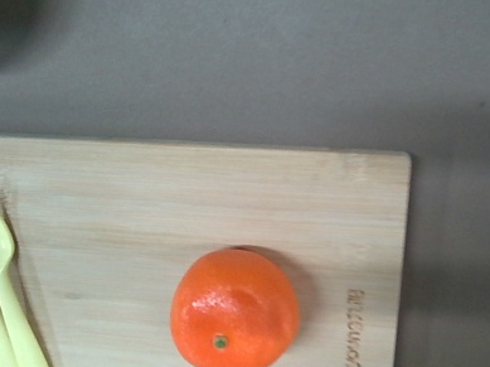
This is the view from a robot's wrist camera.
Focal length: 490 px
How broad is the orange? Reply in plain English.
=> Probably around 75 mm.
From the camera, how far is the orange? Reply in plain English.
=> Roughly 264 mm from the viewpoint.
